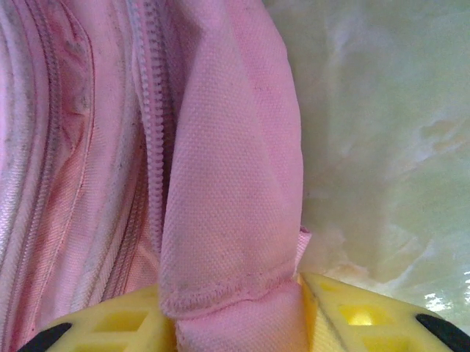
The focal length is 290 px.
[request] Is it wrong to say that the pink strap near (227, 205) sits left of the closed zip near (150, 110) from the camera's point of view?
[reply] Yes.
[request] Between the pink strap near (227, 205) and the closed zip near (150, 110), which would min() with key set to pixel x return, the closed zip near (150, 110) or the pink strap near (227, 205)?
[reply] The closed zip.
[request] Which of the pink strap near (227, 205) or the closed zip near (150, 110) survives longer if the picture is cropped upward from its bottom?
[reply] The closed zip.
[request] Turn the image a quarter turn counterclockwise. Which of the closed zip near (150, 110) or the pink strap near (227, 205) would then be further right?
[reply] The pink strap.
